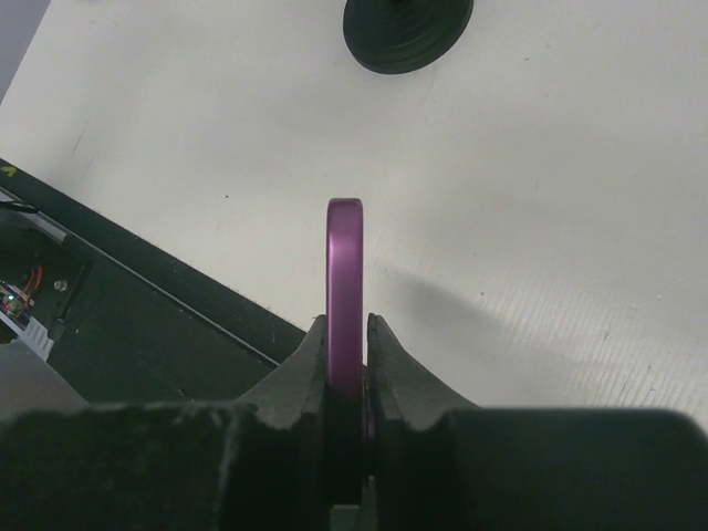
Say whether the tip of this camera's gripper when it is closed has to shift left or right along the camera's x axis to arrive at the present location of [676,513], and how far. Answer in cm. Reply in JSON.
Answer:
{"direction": "right", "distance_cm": 2.3}

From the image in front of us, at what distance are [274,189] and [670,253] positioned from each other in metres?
0.298

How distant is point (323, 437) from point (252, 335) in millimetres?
292

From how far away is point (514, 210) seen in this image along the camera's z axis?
11.76 inches

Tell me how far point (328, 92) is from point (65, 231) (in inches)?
13.72

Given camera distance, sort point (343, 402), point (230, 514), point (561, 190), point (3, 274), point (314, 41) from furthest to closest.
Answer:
point (3, 274), point (314, 41), point (561, 190), point (343, 402), point (230, 514)

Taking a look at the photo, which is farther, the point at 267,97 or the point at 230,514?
the point at 267,97

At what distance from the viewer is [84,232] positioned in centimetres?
48.4

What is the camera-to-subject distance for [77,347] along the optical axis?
436mm

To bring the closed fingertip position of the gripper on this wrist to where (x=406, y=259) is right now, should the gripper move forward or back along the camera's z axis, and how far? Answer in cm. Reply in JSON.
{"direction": "forward", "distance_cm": 17.4}

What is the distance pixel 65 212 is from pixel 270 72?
301mm

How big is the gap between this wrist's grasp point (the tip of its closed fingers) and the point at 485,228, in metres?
0.187

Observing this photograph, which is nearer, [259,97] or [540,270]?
[540,270]

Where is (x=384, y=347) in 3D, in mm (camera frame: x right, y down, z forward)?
(7, 19, 109)

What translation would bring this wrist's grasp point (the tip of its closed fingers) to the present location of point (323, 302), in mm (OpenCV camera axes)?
(-24, 7, 194)

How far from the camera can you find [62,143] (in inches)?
20.98

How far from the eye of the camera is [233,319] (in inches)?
14.94

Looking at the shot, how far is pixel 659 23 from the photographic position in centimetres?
28.6

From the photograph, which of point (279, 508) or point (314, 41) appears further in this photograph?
point (314, 41)

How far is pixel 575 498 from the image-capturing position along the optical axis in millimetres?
30

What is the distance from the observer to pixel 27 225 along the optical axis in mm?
503

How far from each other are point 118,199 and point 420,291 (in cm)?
35.5

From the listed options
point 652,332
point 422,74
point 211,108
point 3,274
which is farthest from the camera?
point 3,274

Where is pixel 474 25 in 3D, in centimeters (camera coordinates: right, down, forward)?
(9.4, -19.4, 33.9)

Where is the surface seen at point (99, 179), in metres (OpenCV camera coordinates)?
(-0.293, -0.104, 0.489)

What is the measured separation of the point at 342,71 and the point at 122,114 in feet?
0.926

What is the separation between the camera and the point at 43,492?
1.19 inches
